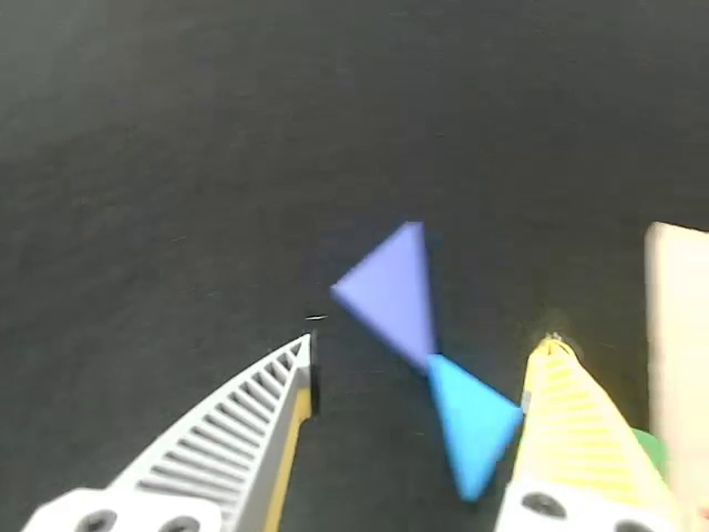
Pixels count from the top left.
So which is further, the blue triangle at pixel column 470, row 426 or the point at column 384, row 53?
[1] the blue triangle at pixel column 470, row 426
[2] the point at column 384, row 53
2
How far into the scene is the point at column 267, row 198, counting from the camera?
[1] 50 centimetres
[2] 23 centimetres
2
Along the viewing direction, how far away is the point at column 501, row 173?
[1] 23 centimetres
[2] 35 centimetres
1
